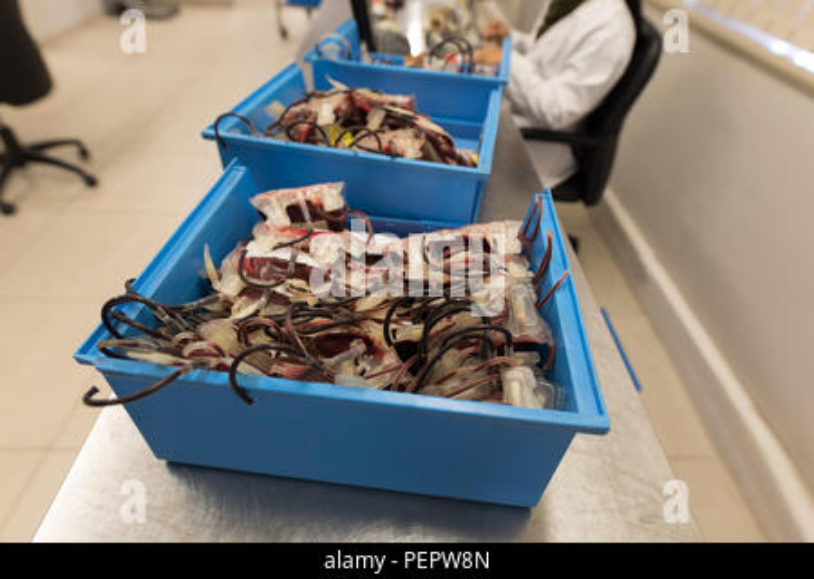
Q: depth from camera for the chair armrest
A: The distance from the camera to the chair armrest is 112.3 centimeters.
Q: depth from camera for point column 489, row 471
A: The distance from the camera to point column 489, row 471 is 40.1 centimeters.
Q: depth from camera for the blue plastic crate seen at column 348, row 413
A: The distance from the camera to the blue plastic crate seen at column 348, row 413 is 37.2 centimeters.
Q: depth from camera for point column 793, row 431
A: The distance from the camera to point column 793, row 431 is 93.7 centimeters.
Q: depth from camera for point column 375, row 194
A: The distance from the camera to point column 375, row 194 is 68.0 centimeters.
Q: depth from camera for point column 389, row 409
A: The distance from the camera to point column 389, row 409 is 36.0 centimeters.
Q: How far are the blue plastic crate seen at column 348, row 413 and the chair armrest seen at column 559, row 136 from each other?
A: The blue plastic crate seen at column 348, row 413 and the chair armrest seen at column 559, row 136 are 95.0 centimeters apart.
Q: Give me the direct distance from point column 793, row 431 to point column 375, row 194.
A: distance from point column 793, row 431 to point column 375, row 194 is roughly 89.9 centimeters
